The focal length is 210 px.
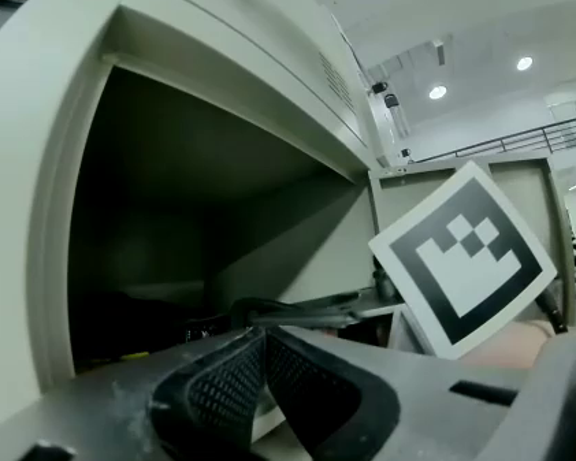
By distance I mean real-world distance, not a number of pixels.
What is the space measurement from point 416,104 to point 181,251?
6.370m

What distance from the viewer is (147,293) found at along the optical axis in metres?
0.359

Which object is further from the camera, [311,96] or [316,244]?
[316,244]

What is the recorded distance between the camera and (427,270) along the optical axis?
8.3 centimetres

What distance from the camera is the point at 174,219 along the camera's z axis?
0.426 metres

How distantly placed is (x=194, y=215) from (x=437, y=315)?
471 mm

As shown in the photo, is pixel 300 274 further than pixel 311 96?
Yes

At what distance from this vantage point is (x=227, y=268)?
40.9 centimetres

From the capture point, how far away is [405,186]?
0.221 metres

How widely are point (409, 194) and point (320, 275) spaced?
14.9 centimetres

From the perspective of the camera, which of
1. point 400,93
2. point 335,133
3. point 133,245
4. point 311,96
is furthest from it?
point 400,93

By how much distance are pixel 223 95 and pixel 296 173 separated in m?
0.201

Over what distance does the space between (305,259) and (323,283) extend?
4.3 cm

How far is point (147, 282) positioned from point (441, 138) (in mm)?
6772

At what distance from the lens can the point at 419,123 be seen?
201.99 inches

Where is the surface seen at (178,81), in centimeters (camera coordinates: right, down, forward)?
(-5.0, -7.2, 7.6)

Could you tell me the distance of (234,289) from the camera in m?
0.391

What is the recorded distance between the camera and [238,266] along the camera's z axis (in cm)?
38.7

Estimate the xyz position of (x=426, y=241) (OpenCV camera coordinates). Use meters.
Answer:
(0.062, 0.005, 0.086)

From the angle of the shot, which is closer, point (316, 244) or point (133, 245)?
point (316, 244)

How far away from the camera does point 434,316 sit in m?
0.077

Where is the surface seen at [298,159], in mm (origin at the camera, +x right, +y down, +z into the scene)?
(15, -89, 252)

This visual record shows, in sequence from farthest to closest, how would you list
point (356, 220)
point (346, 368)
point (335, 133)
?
1. point (356, 220)
2. point (335, 133)
3. point (346, 368)
